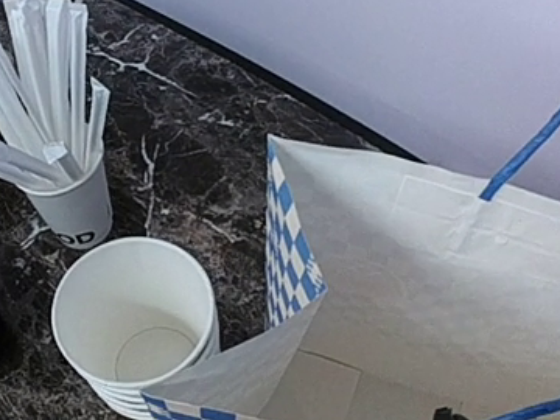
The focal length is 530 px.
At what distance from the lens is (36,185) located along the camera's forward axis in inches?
16.24

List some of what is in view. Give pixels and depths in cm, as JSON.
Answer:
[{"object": "bag", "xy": [481, 274], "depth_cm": 26.0}]

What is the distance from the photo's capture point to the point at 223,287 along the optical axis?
0.495 meters

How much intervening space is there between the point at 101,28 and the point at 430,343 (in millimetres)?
642

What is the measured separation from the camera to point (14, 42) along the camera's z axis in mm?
391

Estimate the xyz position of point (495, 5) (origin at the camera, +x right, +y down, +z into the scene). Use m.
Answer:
(0.198, -0.179, 0.431)

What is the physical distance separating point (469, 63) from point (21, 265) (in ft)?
1.608

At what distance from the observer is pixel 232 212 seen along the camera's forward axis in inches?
21.43

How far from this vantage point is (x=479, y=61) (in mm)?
481

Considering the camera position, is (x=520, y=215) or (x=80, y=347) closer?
(x=520, y=215)

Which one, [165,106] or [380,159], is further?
[165,106]

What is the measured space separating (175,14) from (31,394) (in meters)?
0.577

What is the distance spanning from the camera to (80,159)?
0.443 meters

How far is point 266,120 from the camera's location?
624mm

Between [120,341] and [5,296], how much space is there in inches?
7.70

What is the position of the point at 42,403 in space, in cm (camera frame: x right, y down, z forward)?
(-20.3, 17.3, 41.3)

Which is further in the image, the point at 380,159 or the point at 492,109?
the point at 492,109

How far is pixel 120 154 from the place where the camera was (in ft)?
1.910
